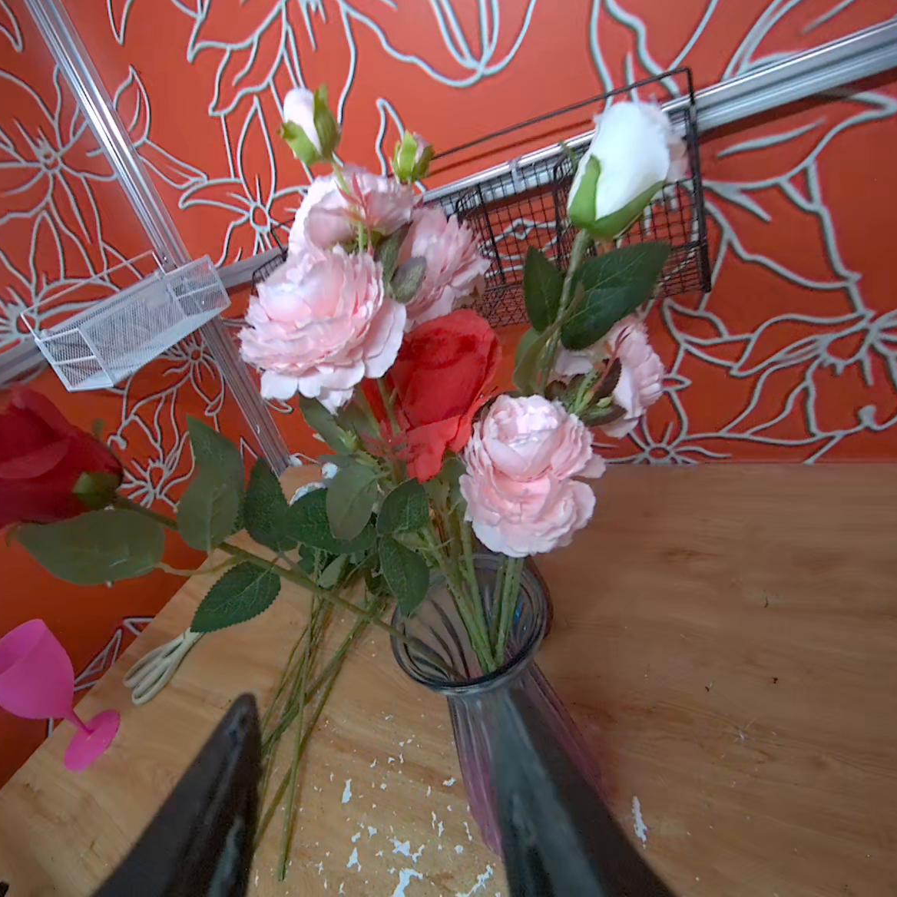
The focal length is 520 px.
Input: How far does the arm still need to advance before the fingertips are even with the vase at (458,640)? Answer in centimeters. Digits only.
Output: 19.1
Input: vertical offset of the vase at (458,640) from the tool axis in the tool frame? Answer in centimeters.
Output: down: 19.9
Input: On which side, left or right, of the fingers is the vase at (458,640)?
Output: right
